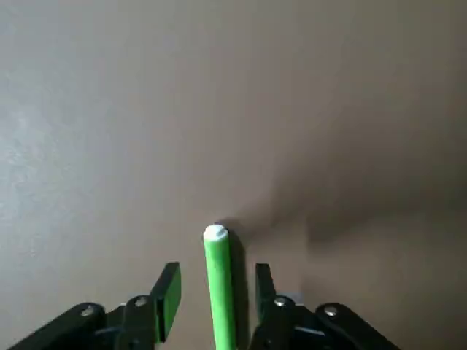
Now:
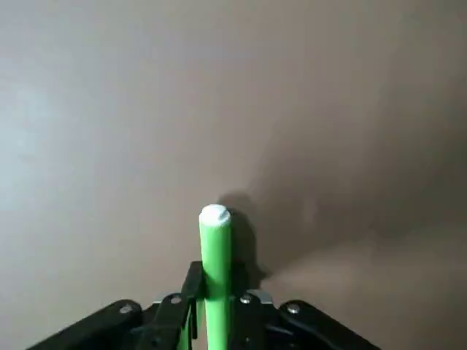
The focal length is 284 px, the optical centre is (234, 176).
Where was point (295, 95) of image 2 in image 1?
[216, 120]
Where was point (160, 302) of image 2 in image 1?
on the gripper
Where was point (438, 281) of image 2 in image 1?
[351, 279]
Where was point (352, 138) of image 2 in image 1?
[263, 154]
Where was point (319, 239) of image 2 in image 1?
[245, 239]
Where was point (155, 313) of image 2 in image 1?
on the gripper
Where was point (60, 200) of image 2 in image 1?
[35, 202]
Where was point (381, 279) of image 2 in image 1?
[303, 277]
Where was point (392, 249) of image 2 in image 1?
[308, 249]
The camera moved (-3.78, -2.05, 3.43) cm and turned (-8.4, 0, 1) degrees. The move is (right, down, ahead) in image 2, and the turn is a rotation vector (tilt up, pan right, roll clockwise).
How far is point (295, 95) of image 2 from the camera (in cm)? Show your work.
Same point in image 1: (216, 120)
Lens distortion: small
Without the rotation = (216, 120) rotated by (8.4, 0, -1) degrees = (214, 75)
Parallax in x = 214 − 295 = -81 px
Pixels from centre = 214 − 234 = -20 px
Depth = (focal length × move right − pixels from centre × move ahead) / parallax = (284 × (-3.78) − (-20) × 3.43) / (-81) = (-1073.52 − (-68.6)) / (-81) = -1004.92 / (-81) = 12.4 cm
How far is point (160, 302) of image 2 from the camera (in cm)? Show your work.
Same point in image 1: it moves with the camera, so can't triangulate
Estimated depth ≈ 10.8 cm
